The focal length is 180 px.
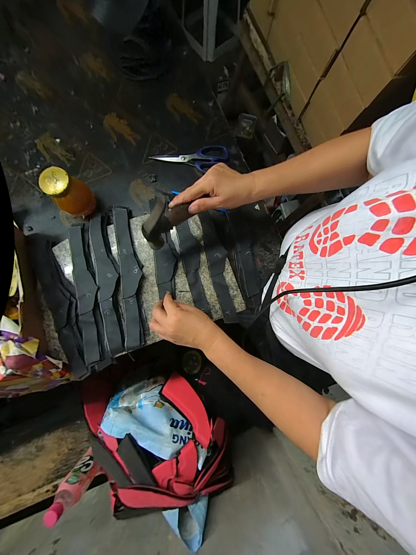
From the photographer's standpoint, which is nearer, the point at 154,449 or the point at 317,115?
the point at 154,449

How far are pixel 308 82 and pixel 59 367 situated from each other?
1.424 metres

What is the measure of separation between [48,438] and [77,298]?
0.580 m

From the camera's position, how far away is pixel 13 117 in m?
0.465

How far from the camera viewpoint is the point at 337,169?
0.941 feet

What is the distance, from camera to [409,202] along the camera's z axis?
0.517 ft

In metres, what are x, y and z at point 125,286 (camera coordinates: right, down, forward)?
(-0.171, 0.019, 0.373)

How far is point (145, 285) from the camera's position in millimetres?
386

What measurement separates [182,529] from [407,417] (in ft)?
2.028

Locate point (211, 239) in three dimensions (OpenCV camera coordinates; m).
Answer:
(0.007, -0.086, 0.407)

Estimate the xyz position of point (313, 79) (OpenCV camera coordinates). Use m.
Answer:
(0.494, -0.925, 0.843)

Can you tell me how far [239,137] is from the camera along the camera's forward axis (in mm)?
1041

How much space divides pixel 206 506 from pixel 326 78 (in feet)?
4.283

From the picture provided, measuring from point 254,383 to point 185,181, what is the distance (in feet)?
1.430

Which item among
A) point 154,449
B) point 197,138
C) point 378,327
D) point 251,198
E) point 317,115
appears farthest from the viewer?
point 317,115

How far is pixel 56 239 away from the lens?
0.415 meters

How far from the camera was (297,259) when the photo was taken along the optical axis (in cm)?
28.6

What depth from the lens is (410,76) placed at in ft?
1.451

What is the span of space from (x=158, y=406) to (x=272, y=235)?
1.680ft

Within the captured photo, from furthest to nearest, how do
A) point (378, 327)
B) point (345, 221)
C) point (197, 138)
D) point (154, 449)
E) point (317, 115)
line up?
point (317, 115) → point (197, 138) → point (154, 449) → point (345, 221) → point (378, 327)

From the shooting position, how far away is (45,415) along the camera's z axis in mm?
608

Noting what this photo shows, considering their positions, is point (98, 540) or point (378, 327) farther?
point (98, 540)
